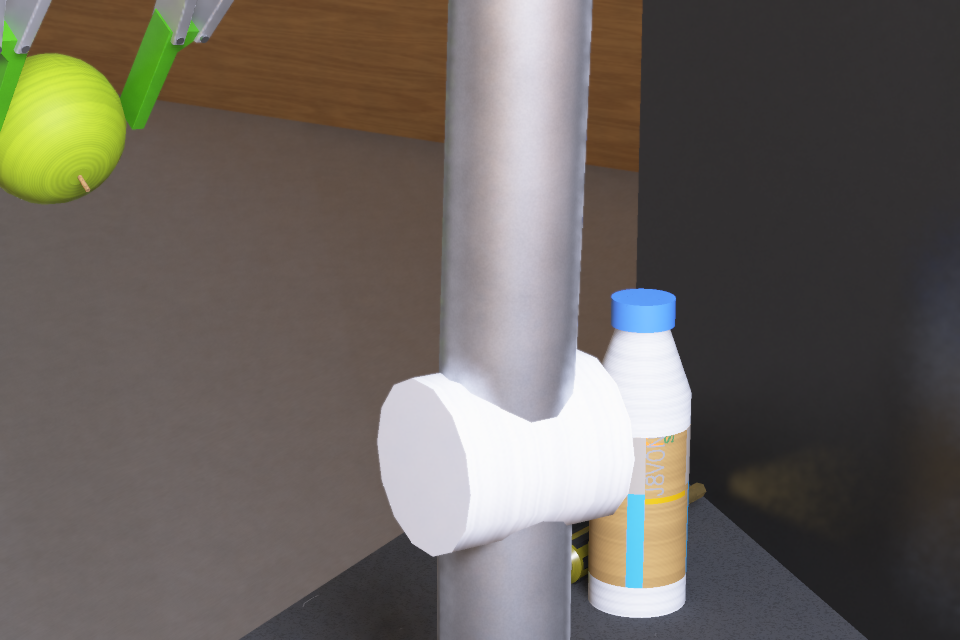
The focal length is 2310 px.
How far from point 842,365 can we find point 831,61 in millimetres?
141

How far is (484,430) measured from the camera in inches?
32.55

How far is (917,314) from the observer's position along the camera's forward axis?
1000 millimetres

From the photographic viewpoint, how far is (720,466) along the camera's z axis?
1.227 metres

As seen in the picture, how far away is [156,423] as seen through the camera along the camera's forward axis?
3796 millimetres

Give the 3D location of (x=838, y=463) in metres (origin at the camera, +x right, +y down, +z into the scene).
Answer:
(0.169, 0.068, 1.088)

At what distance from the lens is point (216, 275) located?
469.7cm

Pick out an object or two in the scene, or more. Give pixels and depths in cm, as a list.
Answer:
- bottle (658, 495): 108.0 cm

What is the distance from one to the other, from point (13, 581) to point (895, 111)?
2339 millimetres

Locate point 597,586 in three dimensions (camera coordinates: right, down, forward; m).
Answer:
(0.056, 0.127, 1.103)

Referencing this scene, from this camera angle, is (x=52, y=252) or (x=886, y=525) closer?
(x=886, y=525)

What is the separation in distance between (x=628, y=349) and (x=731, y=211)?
0.484 feet

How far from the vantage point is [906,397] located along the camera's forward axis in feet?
3.333

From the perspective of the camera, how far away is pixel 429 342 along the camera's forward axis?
13.930 feet

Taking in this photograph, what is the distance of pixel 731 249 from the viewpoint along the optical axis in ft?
3.902

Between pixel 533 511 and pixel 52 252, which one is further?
pixel 52 252

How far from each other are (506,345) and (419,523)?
79mm

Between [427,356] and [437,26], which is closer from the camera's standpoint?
[427,356]
